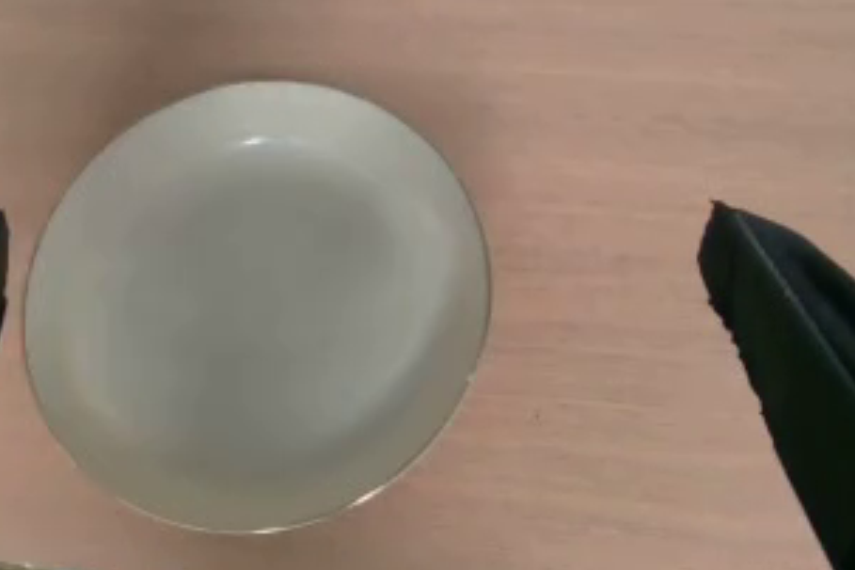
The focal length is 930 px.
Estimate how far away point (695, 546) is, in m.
0.266
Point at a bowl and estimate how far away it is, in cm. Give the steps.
Location: (261, 275)
Opposite edges: (103, 487), (408, 131)
Size in pixels = sqrt((408 - 103)**2 + (487 - 131)**2) = 469 px
True size ~ 15.1 cm
Depth = focal length * true size / size in pixels = 930 * 15.1 / 469 = 29.9 cm
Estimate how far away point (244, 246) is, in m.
0.324
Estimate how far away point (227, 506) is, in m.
0.279
